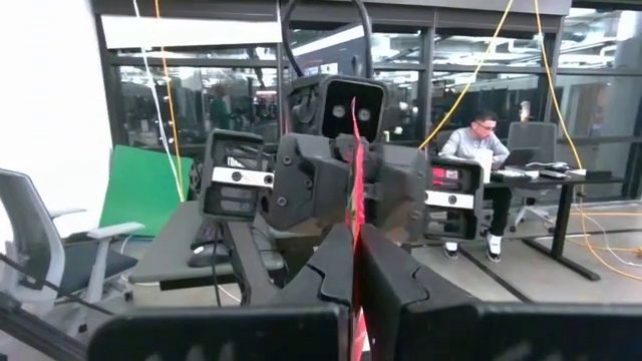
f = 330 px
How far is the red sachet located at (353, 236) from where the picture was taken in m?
about 0.10 m
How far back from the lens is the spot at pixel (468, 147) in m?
about 2.77 m
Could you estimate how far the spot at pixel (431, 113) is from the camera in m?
about 3.52 m
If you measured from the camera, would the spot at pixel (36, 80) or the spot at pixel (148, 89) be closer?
the spot at pixel (36, 80)
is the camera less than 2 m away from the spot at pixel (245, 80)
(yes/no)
no
